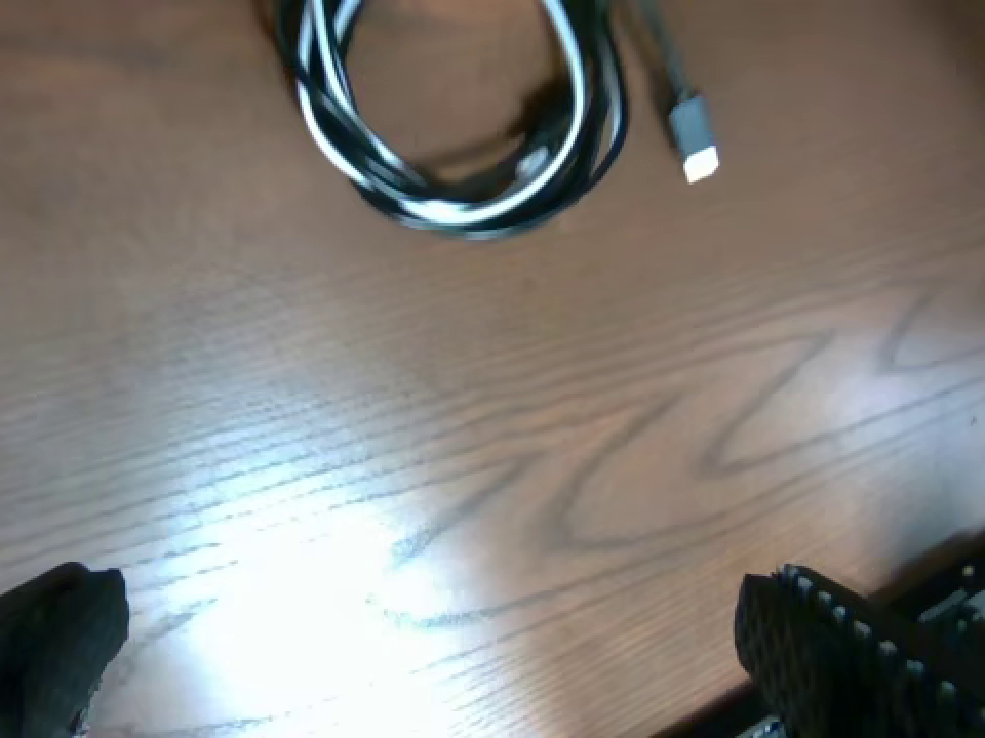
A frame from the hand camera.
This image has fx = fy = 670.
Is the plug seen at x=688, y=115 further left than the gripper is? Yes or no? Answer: No.
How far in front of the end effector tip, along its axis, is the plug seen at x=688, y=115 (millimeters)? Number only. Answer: 232
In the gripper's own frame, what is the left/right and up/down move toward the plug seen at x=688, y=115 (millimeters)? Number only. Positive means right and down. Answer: 108, -45
